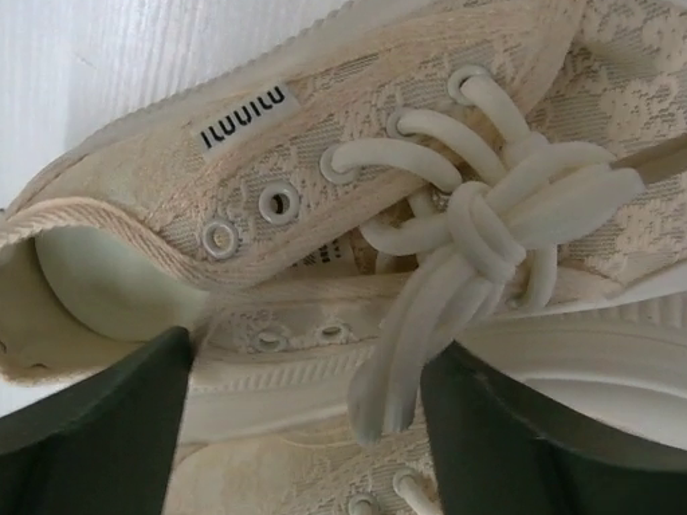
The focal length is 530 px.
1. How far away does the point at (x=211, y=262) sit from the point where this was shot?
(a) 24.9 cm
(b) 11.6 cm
(b)
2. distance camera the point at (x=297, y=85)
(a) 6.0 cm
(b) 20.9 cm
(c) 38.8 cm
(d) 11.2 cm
(d)
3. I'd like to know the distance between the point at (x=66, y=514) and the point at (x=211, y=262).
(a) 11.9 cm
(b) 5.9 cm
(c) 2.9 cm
(b)
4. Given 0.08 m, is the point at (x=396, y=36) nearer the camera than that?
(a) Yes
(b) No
(b)
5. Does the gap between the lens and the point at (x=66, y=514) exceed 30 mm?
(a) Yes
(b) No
(a)
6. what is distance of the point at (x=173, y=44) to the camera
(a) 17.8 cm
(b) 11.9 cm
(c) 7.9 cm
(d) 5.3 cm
(a)
